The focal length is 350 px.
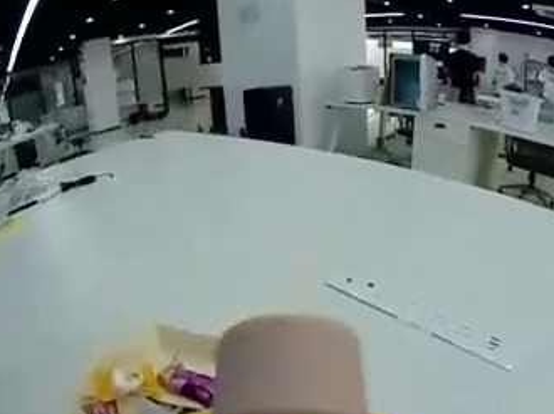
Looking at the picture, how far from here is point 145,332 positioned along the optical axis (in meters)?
0.398

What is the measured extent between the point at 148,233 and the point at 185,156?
67.9 cm

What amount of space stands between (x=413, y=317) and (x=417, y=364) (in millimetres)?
84

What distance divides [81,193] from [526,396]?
4.092ft

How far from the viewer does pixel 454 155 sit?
213.5cm

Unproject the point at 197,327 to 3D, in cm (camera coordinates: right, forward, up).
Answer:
(-10.7, 44.4, -15.8)

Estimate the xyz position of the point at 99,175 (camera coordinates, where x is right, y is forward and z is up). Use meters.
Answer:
(-0.677, 1.248, 0.140)

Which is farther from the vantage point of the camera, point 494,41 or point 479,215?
point 494,41

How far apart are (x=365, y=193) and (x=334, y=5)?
2.797 meters

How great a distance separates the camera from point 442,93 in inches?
119.68

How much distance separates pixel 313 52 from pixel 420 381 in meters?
2.993

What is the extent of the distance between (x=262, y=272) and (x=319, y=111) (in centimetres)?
275.8

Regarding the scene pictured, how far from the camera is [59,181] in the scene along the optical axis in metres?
1.214

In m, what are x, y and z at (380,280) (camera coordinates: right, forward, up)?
(0.157, 0.516, -0.110)

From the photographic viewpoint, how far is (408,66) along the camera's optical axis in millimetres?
2212

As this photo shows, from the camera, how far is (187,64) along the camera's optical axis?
20.463 ft

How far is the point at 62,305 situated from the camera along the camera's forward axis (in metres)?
0.499

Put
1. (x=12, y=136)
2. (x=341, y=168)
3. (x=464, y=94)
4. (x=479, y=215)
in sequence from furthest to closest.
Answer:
1. (x=12, y=136)
2. (x=464, y=94)
3. (x=341, y=168)
4. (x=479, y=215)

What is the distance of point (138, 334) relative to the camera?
435 mm

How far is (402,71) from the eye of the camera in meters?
2.286

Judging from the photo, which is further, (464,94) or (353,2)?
(464,94)

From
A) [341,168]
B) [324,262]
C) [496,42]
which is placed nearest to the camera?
[324,262]

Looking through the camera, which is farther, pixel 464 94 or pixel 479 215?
pixel 464 94
